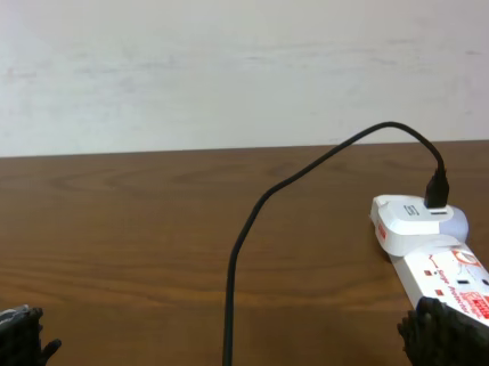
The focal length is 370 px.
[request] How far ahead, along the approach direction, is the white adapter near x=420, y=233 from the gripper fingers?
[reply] around 8.0in
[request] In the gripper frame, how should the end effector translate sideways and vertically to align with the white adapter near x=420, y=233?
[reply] 6.8in right, 3.2in down
